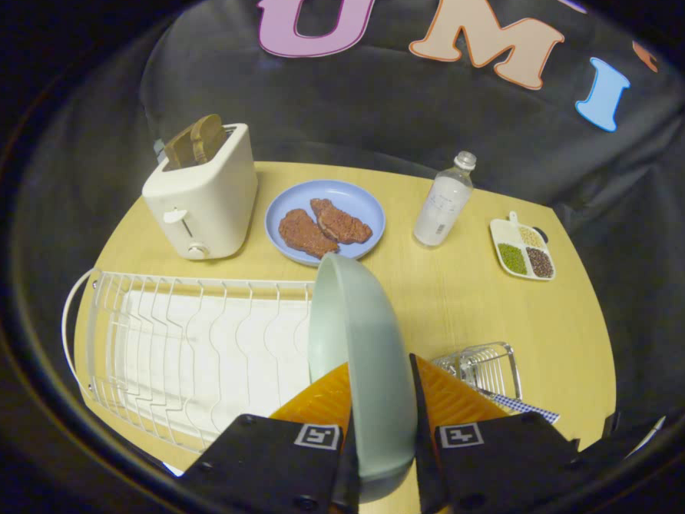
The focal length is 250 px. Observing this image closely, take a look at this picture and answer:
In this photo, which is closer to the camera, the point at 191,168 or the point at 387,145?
the point at 191,168

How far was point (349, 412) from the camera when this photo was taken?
80 millimetres

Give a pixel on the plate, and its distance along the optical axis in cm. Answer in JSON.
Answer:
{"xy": [362, 360], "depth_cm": 8.4}

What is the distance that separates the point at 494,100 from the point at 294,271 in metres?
0.613

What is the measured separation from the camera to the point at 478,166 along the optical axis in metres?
0.571

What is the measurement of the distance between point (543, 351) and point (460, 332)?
0.579 ft

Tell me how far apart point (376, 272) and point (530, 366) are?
31.0 centimetres

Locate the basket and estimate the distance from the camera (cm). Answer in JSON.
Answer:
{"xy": [486, 369], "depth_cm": 28.1}

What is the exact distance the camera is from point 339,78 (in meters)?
0.447

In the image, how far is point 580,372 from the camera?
264 mm

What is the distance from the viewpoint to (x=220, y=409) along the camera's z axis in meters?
0.225

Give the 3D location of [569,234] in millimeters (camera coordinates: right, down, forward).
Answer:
(777, -99, 609)

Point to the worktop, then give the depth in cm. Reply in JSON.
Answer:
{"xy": [464, 299], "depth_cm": 35.2}

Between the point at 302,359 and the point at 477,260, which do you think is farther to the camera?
the point at 477,260

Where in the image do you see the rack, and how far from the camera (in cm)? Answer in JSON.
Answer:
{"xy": [195, 345], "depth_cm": 27.4}

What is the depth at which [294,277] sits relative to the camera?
36.5 cm

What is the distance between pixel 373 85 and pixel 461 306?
0.573m

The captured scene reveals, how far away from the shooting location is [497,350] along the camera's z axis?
297 mm

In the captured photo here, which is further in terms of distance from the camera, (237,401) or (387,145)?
(387,145)

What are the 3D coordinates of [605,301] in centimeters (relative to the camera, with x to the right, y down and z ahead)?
(94.1, 18.7, 51.8)

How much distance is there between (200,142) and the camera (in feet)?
0.959
